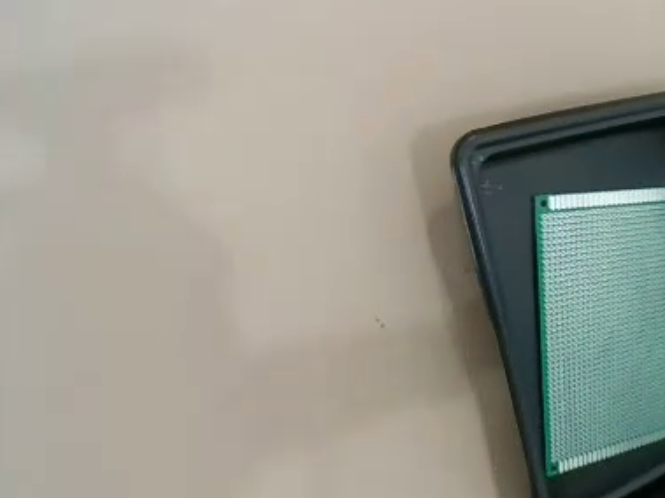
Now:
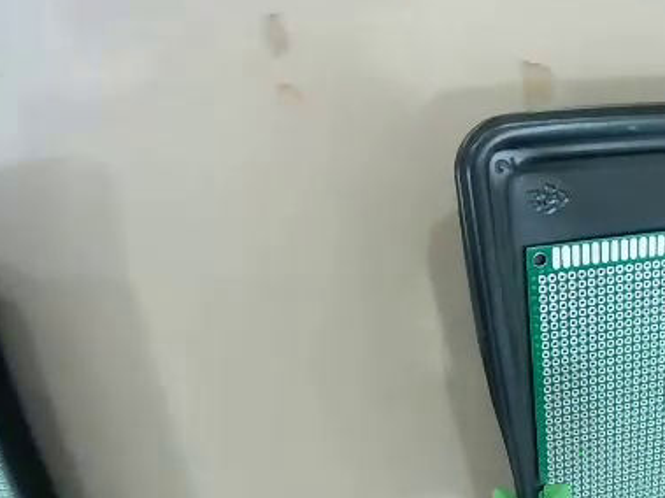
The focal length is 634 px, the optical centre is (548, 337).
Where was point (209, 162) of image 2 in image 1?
out of view
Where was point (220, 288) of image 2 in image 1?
out of view
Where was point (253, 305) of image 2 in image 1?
out of view
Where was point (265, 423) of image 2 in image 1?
out of view
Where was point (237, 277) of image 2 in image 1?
out of view
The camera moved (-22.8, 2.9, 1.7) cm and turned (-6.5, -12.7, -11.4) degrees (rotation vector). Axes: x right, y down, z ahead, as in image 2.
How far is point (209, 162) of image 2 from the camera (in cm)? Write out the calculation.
Same point in image 1: out of view, so can't triangulate
Depth by eye ≈ 12.0 cm
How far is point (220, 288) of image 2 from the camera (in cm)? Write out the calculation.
Same point in image 1: out of view, so can't triangulate
Depth by eye ≈ 13.2 cm
